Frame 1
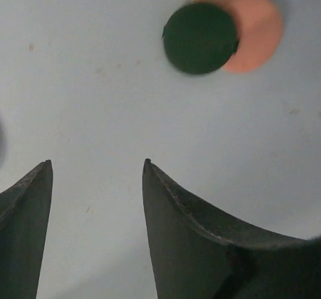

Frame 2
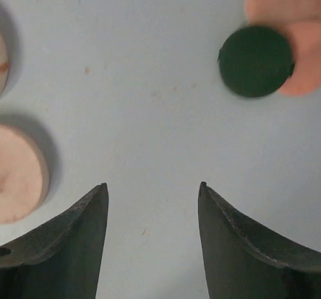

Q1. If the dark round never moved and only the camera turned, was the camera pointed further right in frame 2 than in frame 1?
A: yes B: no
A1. B

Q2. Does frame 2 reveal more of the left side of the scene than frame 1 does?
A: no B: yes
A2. B

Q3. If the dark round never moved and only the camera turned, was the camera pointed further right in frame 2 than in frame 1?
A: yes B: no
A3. B

